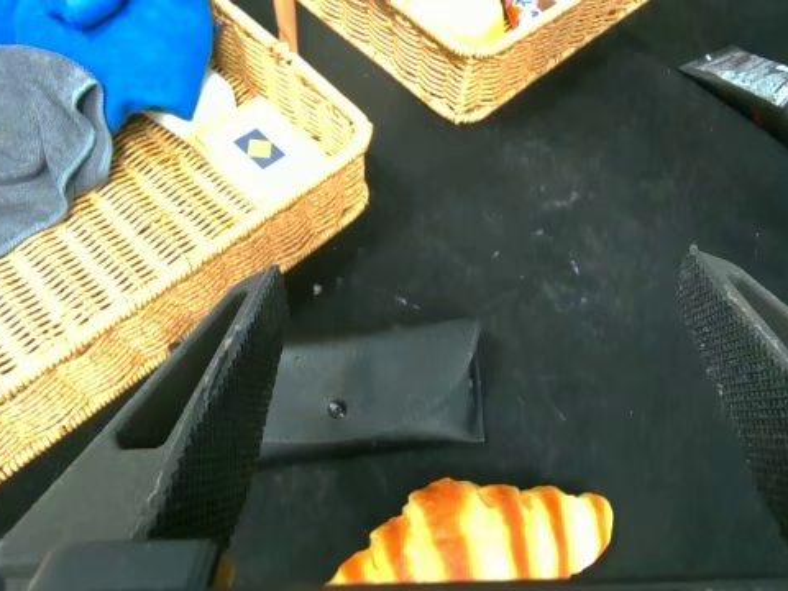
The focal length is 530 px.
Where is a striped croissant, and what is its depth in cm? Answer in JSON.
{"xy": [491, 532], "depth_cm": 24.7}
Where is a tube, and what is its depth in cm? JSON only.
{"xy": [780, 97], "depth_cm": 43.9}
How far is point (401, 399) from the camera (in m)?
0.29
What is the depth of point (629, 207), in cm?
40.7
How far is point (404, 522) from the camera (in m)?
0.26
